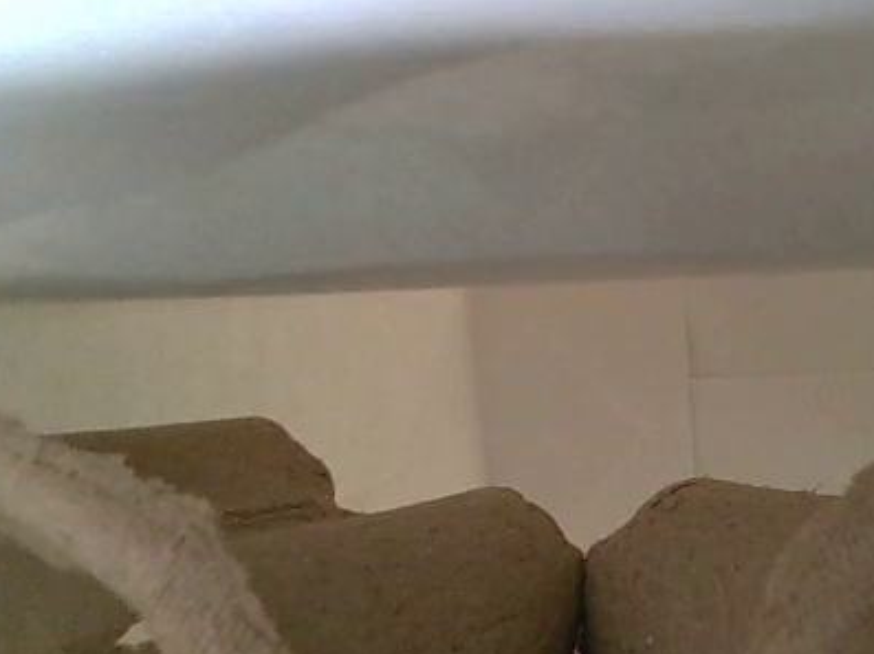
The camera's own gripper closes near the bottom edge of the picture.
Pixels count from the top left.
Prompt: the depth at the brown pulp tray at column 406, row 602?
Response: About 74 mm

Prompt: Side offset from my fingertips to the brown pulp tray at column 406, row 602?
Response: 13 mm left

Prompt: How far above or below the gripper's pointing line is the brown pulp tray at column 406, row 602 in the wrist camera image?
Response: 18 mm up

